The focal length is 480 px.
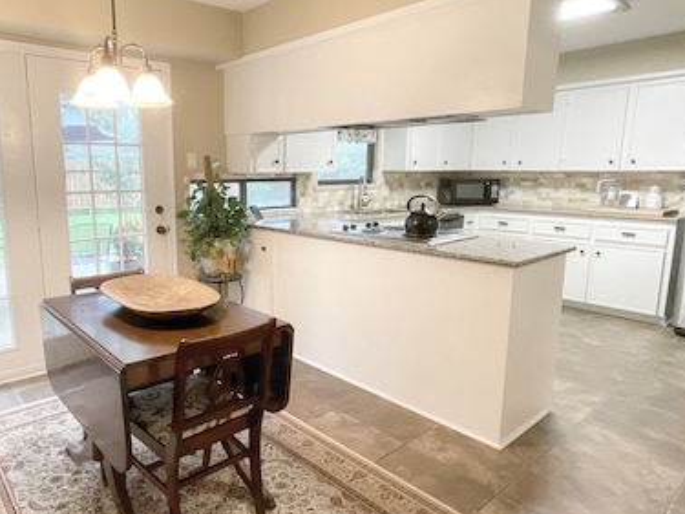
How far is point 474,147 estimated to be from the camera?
573 cm

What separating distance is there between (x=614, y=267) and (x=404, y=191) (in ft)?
6.96

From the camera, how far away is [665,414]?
3055 millimetres

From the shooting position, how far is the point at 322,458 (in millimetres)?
2335

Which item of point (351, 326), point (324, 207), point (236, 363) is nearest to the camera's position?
point (236, 363)

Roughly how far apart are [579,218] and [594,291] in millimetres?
683

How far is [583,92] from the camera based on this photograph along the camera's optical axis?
16.5ft

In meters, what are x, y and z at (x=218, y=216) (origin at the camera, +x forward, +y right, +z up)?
(3.21, -0.88, 0.28)

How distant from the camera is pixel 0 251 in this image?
2.68 metres

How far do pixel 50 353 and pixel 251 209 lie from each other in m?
2.11

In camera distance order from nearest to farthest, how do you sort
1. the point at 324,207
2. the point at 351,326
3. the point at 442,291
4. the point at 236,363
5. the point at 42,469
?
the point at 236,363
the point at 42,469
the point at 442,291
the point at 351,326
the point at 324,207

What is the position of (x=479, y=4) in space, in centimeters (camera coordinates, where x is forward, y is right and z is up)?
(236, 61, 118)

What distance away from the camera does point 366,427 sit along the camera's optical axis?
2.65 m

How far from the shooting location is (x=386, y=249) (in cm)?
284

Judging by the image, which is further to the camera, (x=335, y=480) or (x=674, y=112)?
(x=674, y=112)

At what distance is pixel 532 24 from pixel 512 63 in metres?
0.17

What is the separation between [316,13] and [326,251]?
4.96 feet

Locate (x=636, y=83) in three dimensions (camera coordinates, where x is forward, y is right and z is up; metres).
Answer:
(4.76, 2.52, 1.55)

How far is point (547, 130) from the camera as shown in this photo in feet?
17.3

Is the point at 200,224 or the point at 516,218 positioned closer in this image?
the point at 200,224

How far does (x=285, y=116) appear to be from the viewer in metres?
3.35

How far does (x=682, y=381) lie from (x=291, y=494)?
2.77 m
